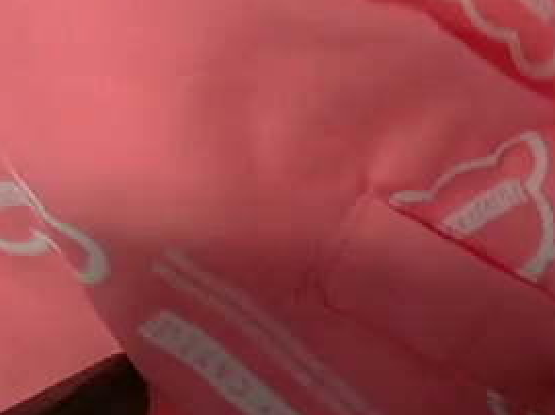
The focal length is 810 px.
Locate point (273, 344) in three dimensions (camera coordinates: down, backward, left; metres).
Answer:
(0.023, -0.134, 0.001)

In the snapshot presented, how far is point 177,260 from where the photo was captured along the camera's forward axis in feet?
0.429

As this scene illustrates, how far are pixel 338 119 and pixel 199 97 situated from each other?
22 mm

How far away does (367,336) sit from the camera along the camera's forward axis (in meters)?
0.136

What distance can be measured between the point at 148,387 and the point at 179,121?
0.053m

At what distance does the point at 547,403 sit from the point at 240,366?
0.057m

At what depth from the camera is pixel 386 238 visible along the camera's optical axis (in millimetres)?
130

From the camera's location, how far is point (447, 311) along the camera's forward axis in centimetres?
13.3

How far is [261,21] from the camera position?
12.5cm

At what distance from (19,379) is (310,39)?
0.089 m

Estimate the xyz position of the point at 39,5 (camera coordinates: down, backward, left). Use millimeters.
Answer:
(-30, -131, 35)

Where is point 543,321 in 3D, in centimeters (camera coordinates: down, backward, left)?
(2.0, -13.2, -4.6)

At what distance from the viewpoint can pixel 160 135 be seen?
127 millimetres

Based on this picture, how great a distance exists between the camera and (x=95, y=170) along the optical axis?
0.130 meters

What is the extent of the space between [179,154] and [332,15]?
32 mm

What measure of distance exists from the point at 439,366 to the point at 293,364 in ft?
0.085

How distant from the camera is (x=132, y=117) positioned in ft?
0.419

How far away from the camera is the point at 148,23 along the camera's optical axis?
0.413 feet
